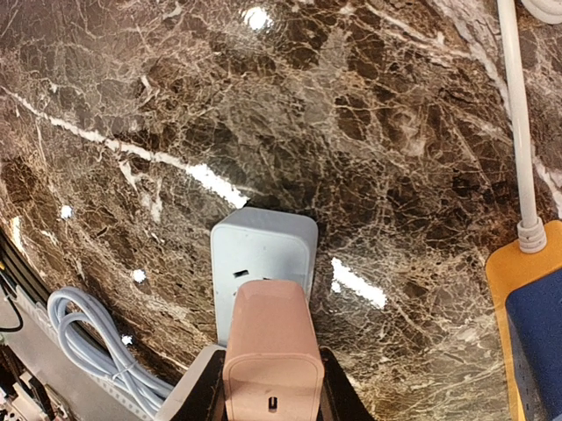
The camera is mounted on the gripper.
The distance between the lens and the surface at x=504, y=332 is 4.8 in.
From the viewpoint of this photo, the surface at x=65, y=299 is 8.2 in away.
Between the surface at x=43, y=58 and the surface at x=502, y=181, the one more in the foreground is the surface at x=502, y=181.
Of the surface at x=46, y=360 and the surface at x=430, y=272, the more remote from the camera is the surface at x=46, y=360.
